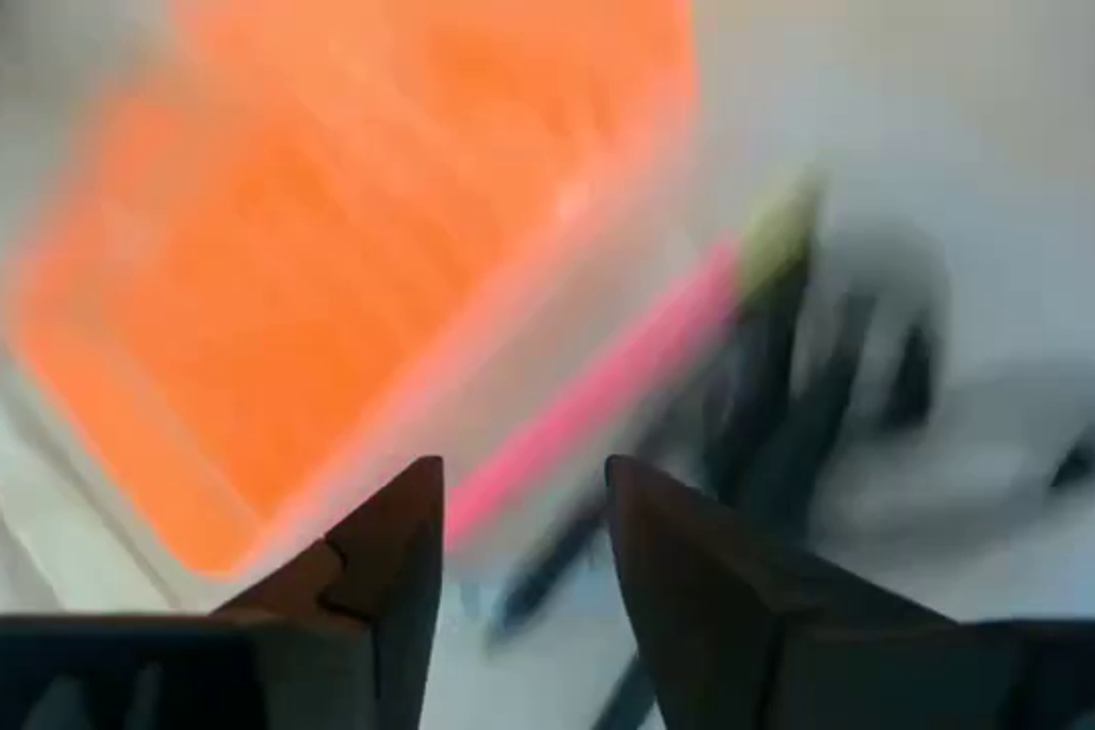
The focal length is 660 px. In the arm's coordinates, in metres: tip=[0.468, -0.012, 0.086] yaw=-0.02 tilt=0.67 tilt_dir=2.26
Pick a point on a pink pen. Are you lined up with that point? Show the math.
Pink pen: pixel (589, 406)
Going straight down, the gripper lands at: (637, 468)
Offset right in the image ≈ -0.013 m
Offset up in the image ≈ 0.018 m
Image right, in the arm's axes = (cos(yaw), sin(yaw)) = (cos(-0.02), sin(-0.02)) = (1.000, -0.020)
Image up, in the arm's axes = (-sin(yaw), cos(yaw)) = (0.020, 1.000)
Move = offset right * image right + offset up * image up = -0.013 * (1.000, -0.020) + 0.018 * (0.020, 1.000) = (-0.013, 0.018) m
Target = tip + move = (0.468, -0.012) + (-0.013, 0.018) = (0.455, 0.006) m
Length of the move = sqrt((-0.013)^2 + 0.018^2) = 0.022 m
Lined up (within 0.02 m)? 0.022 >= 0.02, so no
